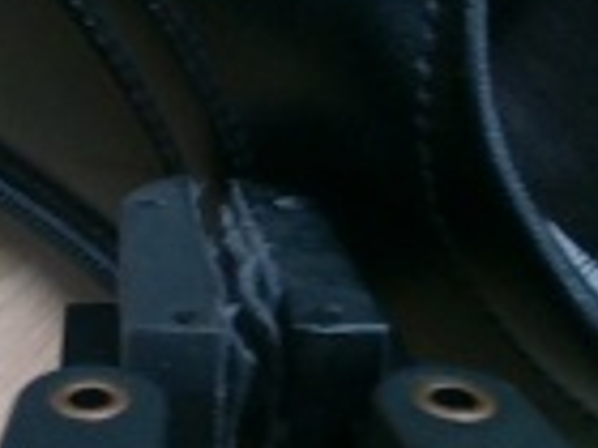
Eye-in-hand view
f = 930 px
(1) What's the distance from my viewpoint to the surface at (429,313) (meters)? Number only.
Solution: 0.094
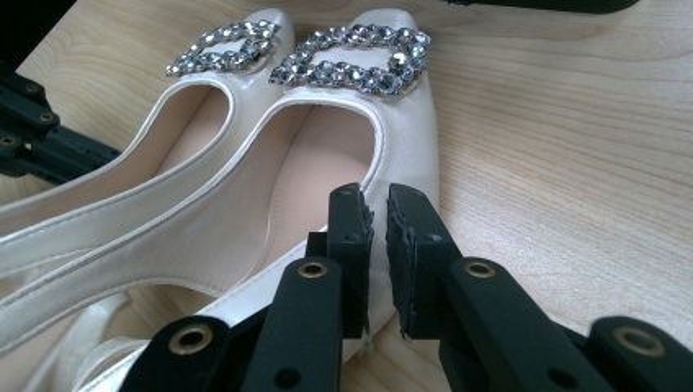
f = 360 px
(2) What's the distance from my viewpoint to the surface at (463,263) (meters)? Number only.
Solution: 0.072
